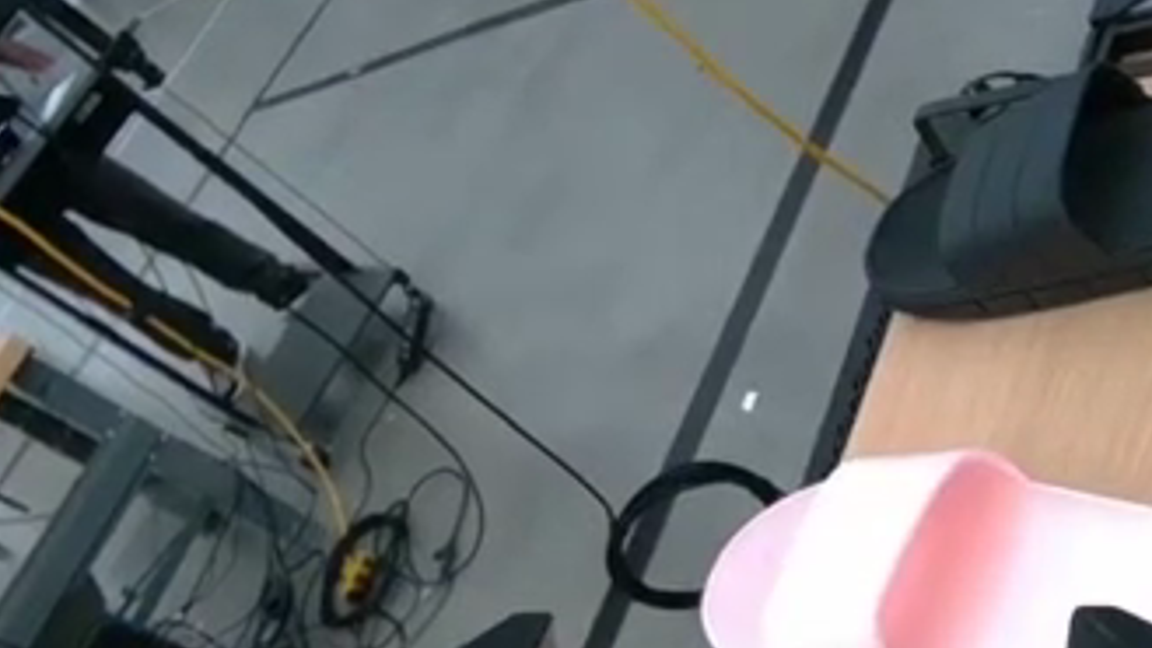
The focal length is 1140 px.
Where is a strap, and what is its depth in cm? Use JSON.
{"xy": [1013, 239], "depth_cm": 47.8}
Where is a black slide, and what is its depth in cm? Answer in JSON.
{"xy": [1104, 190], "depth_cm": 49.4}
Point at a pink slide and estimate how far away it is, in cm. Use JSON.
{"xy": [912, 579], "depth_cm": 40.5}
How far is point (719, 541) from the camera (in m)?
1.894
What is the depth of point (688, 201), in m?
2.550
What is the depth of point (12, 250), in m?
2.366
